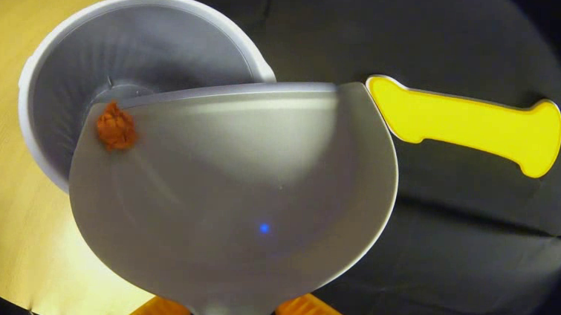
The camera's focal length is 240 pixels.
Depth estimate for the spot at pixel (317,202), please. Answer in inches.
about 6.4 inches
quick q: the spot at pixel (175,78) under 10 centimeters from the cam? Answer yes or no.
no
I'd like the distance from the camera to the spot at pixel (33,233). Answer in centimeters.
about 22.3 centimeters
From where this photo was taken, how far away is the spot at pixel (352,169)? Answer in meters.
about 0.169 meters
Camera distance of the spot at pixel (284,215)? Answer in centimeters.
about 16.0 centimeters
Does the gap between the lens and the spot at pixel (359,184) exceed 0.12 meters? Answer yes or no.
yes
